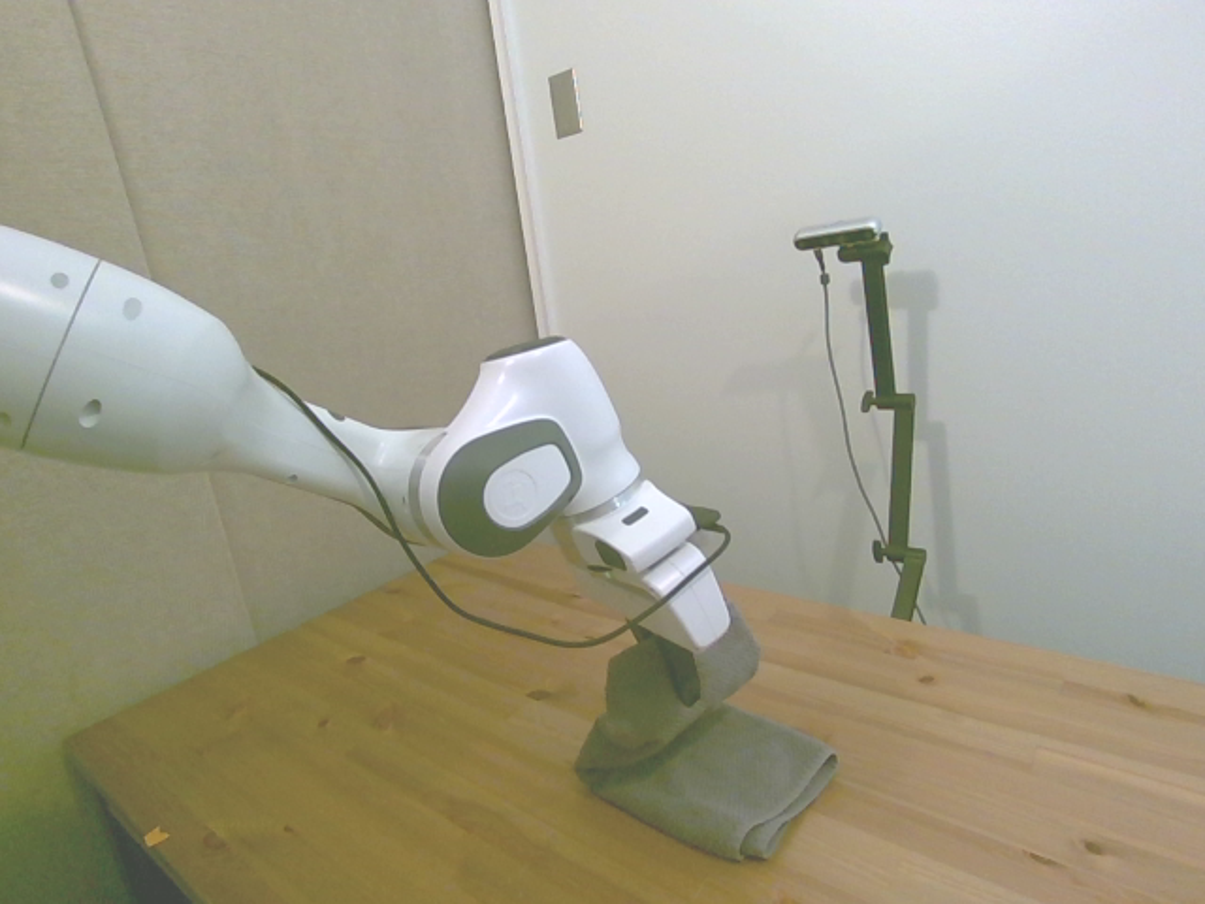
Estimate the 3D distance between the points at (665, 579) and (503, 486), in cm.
13.6
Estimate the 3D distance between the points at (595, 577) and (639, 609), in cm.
6.4
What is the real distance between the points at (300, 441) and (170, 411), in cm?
14.6
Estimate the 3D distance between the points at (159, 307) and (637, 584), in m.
0.375
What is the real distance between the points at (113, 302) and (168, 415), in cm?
6.1
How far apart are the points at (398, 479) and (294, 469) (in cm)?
7.2
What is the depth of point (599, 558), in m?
0.571
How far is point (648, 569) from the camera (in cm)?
54.5
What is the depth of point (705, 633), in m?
0.546
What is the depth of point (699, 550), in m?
0.553
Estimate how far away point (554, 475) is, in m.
0.521
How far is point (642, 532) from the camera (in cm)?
54.6
